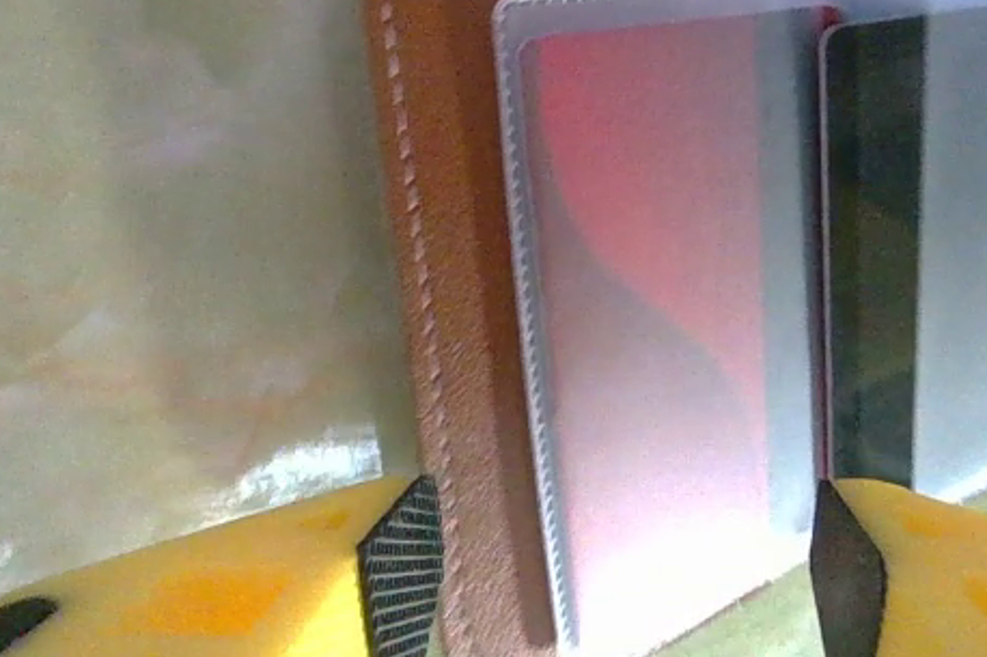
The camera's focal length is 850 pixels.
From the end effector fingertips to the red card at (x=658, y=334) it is 25 millimeters.
